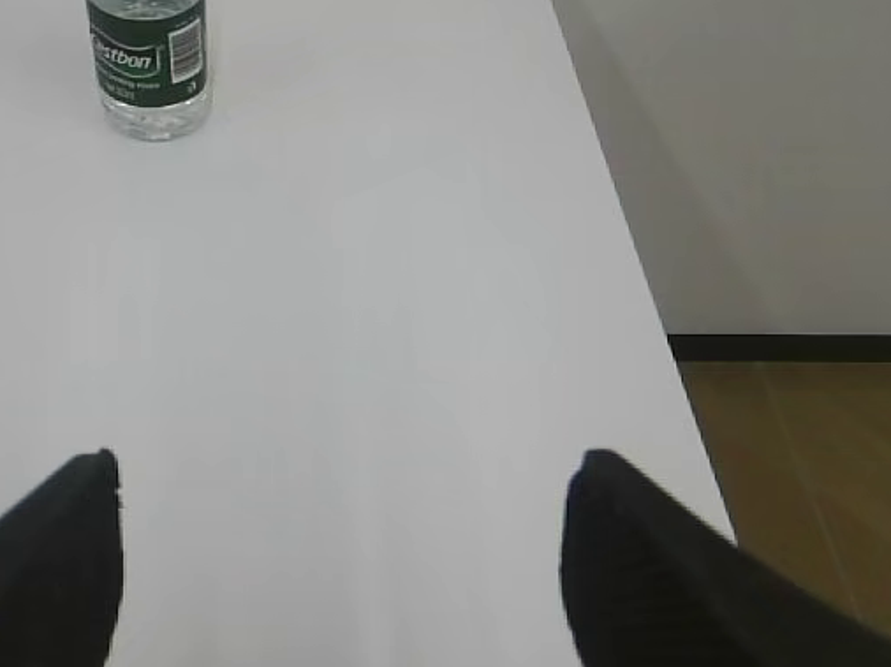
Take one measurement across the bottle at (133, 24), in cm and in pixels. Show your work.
True size ≈ 5.4 cm
Endpoints: (88, 27), (206, 21)
Size in pixels = √((206 - 88)² + (27 - 21)²) = 118 px
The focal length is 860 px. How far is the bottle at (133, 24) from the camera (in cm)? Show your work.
Depth = focal length × true size / size in pixels = 860 × 5.4 / 118 = 39.4 cm
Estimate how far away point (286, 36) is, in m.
0.518
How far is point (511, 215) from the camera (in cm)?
44.7
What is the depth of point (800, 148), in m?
0.958
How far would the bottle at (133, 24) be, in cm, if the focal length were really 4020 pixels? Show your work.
Depth = focal length × true size / size in pixels = 4020 × 5.4 / 118 = 184.0 cm
